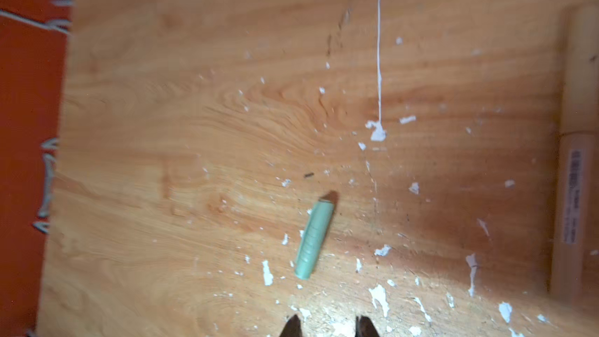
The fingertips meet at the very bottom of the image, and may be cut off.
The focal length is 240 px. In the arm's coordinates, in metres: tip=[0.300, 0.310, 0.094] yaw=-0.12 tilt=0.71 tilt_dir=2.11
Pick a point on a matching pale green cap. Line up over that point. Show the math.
Matching pale green cap: at (314, 240)
Where the gripper would land: (378, 281)
Gap right in the image ≈ -0.042 m
Gap up in the image ≈ 0.025 m
Image right, in the arm's axes = (cos(yaw), sin(yaw)) = (cos(-0.12), sin(-0.12)) = (0.993, -0.120)
Image up, in the arm's axes = (-sin(yaw), cos(yaw)) = (0.120, 0.993)
Move = gap right × image right + gap up × image up = -0.042 × (0.993, -0.120) + 0.025 × (0.120, 0.993) = (-0.039, 0.030) m
New position = tip + move = (0.300, 0.310) + (-0.039, 0.030) = (0.261, 0.340) m
Length of the move = √((-0.039)² + 0.030²) = 0.049 m
Lined up before the move (within 0.02 m)? 0.049 ≥ 0.02, so no
